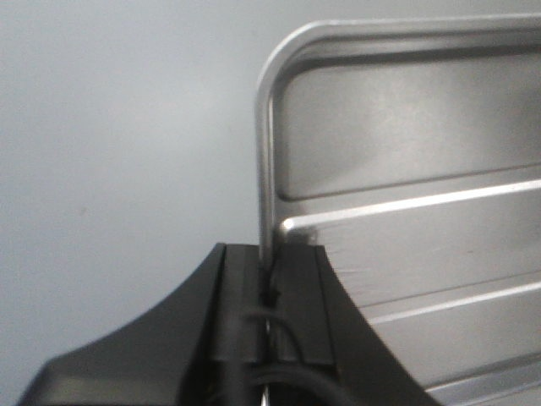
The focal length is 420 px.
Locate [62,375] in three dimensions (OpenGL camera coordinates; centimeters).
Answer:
(-2.7, -2.7, -5.9)

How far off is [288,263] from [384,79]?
67mm

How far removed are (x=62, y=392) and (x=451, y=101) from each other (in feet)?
0.428

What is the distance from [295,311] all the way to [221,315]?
17 millimetres

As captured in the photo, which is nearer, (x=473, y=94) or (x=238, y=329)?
(x=238, y=329)

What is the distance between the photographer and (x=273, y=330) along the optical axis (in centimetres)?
8.5

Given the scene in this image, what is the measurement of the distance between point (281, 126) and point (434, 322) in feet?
0.317

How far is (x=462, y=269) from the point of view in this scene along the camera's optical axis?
148mm

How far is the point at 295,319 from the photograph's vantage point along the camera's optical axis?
84mm

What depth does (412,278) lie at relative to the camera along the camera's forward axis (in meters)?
0.145

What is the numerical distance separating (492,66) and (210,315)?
0.397 ft

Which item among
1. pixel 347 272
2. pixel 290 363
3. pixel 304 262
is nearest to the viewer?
pixel 290 363

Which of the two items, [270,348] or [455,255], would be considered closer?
[270,348]

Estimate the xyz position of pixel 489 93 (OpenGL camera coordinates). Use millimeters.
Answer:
(75, 29, -138)

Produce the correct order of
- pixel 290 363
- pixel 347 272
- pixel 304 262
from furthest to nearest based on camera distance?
pixel 347 272 → pixel 304 262 → pixel 290 363

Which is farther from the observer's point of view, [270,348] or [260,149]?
[260,149]

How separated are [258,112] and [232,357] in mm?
62

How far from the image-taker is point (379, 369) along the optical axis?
0.232ft

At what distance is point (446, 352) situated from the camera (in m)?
0.164

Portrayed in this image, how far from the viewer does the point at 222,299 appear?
9.8cm

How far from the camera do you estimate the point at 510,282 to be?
0.161 metres

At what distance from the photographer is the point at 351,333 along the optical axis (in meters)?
0.081

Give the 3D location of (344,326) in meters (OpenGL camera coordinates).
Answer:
(0.017, -0.028, -0.083)
